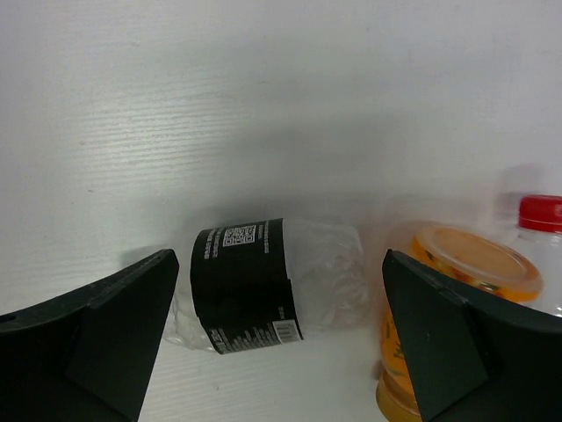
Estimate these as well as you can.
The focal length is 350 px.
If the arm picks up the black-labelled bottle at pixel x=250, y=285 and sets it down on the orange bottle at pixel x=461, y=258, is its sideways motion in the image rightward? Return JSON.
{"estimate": "yes"}

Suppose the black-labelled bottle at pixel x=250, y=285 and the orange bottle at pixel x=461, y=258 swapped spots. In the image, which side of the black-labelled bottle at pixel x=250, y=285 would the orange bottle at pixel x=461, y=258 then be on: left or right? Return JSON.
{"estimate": "left"}

